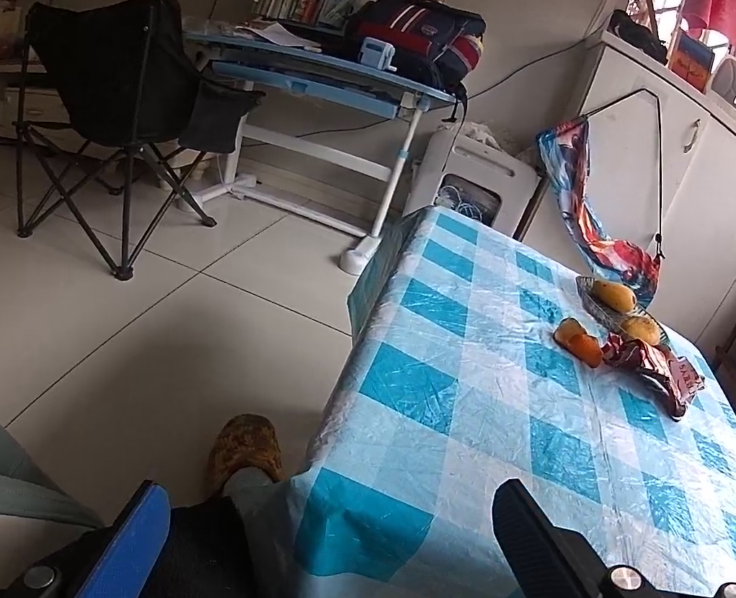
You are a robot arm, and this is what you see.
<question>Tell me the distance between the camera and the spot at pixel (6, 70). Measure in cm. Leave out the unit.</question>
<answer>129.0</answer>
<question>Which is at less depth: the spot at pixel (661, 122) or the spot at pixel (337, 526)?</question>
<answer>spot at pixel (337, 526)</answer>
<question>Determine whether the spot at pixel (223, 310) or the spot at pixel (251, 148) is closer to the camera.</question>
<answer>spot at pixel (223, 310)</answer>
